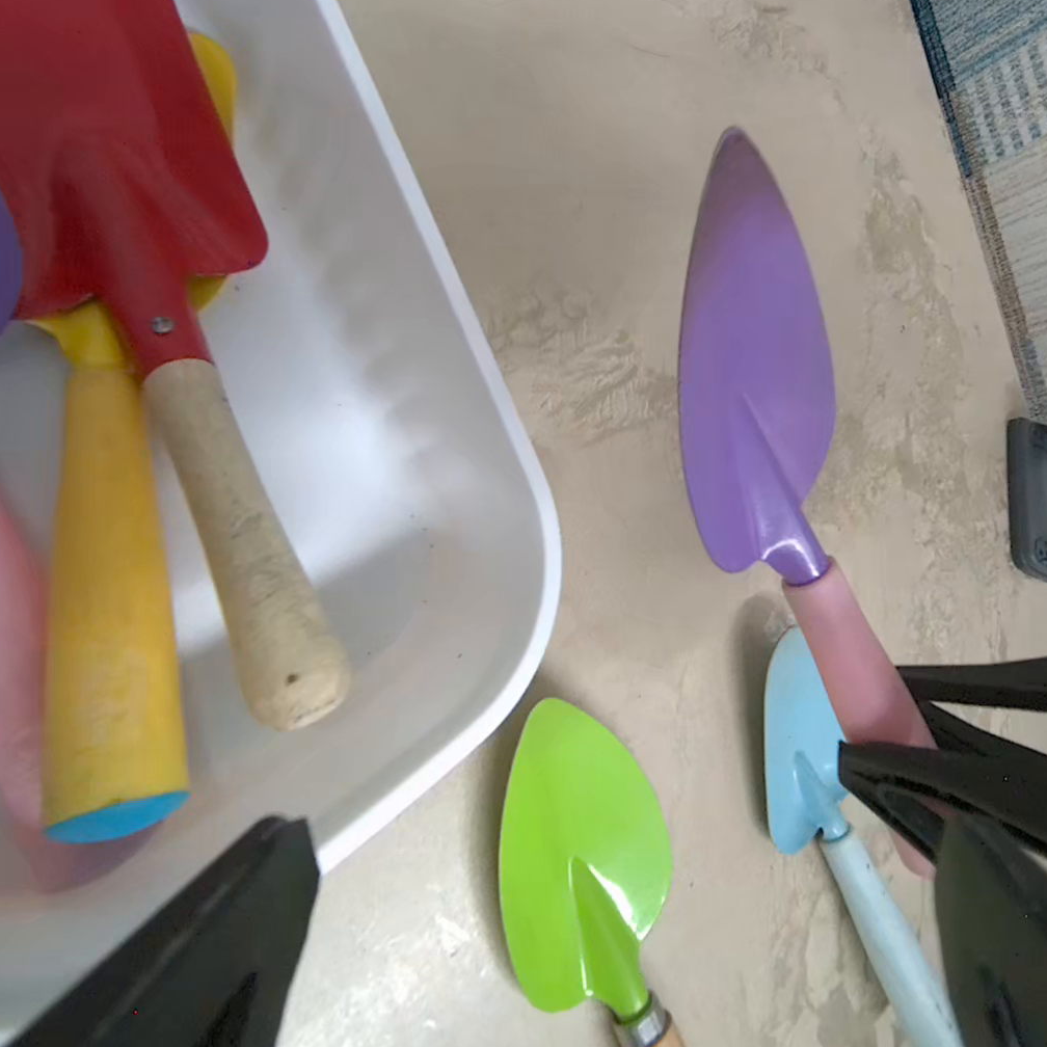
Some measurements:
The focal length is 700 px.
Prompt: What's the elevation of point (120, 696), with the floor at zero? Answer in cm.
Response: 5.7

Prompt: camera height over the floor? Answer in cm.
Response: 23.8

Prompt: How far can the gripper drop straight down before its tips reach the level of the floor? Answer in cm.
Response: 15.4

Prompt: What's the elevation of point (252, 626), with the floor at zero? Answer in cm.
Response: 5.8

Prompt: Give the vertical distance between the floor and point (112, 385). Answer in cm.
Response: 2.8

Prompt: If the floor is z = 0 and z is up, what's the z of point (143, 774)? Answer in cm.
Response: 5.8

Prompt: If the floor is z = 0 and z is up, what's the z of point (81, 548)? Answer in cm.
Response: 4.2

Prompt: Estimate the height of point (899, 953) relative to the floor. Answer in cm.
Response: 1.6

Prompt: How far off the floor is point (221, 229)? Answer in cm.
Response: 2.7

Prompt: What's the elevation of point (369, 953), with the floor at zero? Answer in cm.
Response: 0.0

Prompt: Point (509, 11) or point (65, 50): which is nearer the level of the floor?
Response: point (509, 11)

